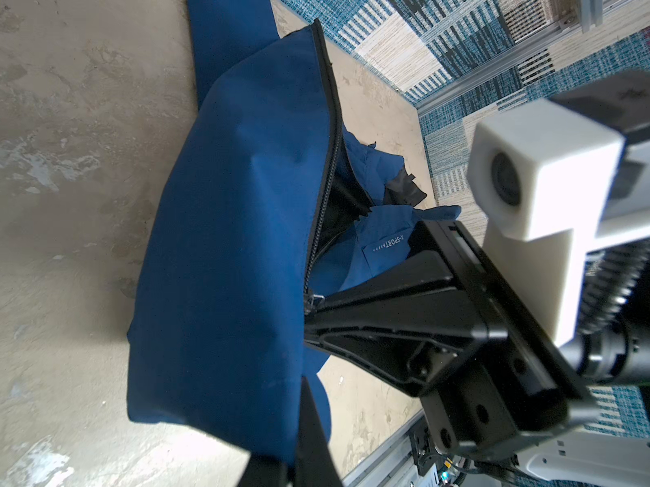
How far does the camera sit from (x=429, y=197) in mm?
820

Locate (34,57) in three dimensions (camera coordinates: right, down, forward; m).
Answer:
(-0.250, -0.151, 0.201)

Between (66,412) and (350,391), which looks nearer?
(66,412)

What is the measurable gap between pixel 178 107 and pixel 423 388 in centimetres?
34.0

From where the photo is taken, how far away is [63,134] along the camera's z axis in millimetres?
208

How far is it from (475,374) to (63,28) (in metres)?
0.403

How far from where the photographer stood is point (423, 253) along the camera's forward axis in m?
0.159

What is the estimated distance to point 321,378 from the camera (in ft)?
1.256

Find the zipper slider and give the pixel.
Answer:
[311, 301]

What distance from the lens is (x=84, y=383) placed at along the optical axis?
0.640 feet

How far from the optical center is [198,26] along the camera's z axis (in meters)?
0.321

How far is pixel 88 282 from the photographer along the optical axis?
0.207 m

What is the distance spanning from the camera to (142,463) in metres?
0.215

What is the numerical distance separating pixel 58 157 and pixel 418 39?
0.766m

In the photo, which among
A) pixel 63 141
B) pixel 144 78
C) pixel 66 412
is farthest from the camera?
pixel 144 78

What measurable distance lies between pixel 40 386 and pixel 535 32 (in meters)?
1.080

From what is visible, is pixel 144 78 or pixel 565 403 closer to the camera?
pixel 565 403

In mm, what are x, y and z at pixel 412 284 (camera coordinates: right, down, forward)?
(42, 19, 142)
